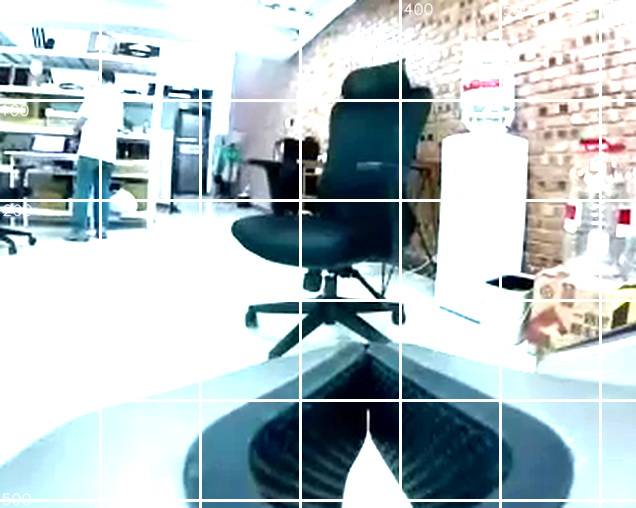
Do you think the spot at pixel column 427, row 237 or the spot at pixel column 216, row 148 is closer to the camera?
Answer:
the spot at pixel column 427, row 237
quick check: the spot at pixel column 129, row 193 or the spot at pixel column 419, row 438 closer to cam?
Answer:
the spot at pixel column 419, row 438
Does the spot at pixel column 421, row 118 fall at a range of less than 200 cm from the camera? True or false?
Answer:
true
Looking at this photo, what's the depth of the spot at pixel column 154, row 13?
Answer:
around 310 cm
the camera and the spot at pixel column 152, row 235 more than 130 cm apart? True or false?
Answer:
true
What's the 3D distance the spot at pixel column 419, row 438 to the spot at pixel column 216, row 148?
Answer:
around 610 cm
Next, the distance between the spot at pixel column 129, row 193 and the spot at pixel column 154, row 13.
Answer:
around 226 cm
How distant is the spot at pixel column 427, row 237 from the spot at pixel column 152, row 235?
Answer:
around 261 cm
